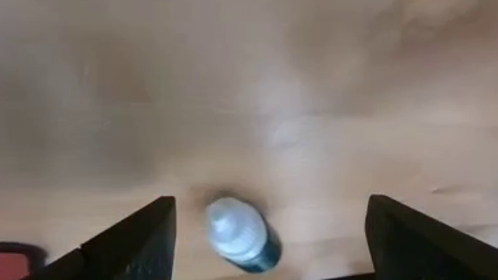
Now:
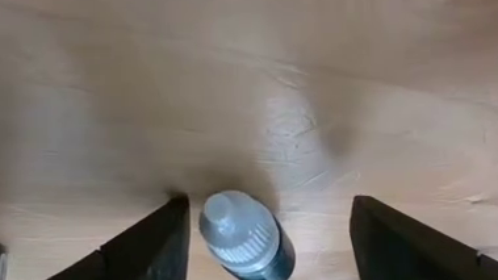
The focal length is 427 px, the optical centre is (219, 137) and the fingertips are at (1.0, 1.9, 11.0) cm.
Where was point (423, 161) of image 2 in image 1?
[383, 165]
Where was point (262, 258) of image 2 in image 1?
[253, 248]
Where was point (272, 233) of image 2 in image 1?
[260, 227]
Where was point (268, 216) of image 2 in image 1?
[256, 214]
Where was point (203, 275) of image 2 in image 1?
[207, 266]
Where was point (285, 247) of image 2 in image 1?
[272, 238]
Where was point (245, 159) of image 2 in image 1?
[236, 175]
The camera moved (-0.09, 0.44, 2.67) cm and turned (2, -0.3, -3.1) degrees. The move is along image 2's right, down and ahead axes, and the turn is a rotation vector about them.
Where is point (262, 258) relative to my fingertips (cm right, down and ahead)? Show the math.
Same point in image 1: (253, 248)
Lens distortion: small
Corrected for the turn = (253, 248) rotated by (-2, 0.3, 3.1) degrees = (249, 266)
Parallax in x = 249 - 262 = -13 px
Pixels from centre = 249 - 219 = 30 px
Depth = (focal length * move right - pixels from centre * move ahead) / parallax = (427 * (-0.09) - 30 * 2.67) / (-13) = (-38.43 - 80.1) / (-13) = -118.53 / (-13) = 9.1 cm
Right of the camera = (x - centre x) * depth / focal length = (262 - 219) * 9.1 / 427 = 0.9 cm
Down from the camera = (y - centre y) * depth / focal length = (258 - 137) * 9.1 / 427 = 2.6 cm
Offset = (right, down, depth) - fingertips = (0.9, 2.6, 9.1) - (1.0, 1.9, 11.0) = (-0.1, 0.7, -1.9) cm
If I closed now, would that point be between the fingertips? yes
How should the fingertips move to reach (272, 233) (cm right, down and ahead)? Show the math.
Same point in image 1: (260, 227)
Lens distortion: small
Corrected for the turn = (260, 227) rotated by (-2, 0.3, 3.1) degrees = (257, 245)
Parallax in x = 257 - 272 = -15 px
Pixels from centre = 257 - 219 = 38 px
Depth = (focal length * move right - pixels from centre * move ahead) / parallax = (427 * (-0.09) - 38 * 2.67) / (-15) = (-38.43 - 101.46) / (-15) = -139.89 / (-15) = 9.3 cm
Right of the camera = (x - centre x) * depth / focal length = (272 - 219) * 9.3 / 427 = 1.2 cm
Down from the camera = (y - centre y) * depth / focal length = (233 - 137) * 9.3 / 427 = 2.1 cm
Offset = (right, down, depth) - fingertips = (1.2, 2.1, 9.3) - (1.0, 1.9, 11.0) = (0.2, 0.2, -1.7) cm
If I closed now, would that point be between the fingertips? yes
